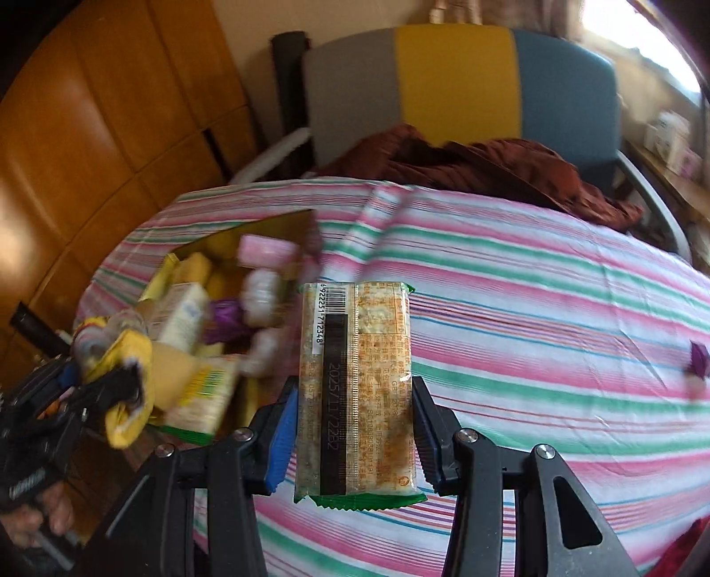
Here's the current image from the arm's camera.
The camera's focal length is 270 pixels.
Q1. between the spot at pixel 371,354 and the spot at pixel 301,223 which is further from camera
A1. The spot at pixel 301,223

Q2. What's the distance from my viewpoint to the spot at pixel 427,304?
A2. 0.265 m

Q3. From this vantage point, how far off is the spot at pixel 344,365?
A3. 0.111 m

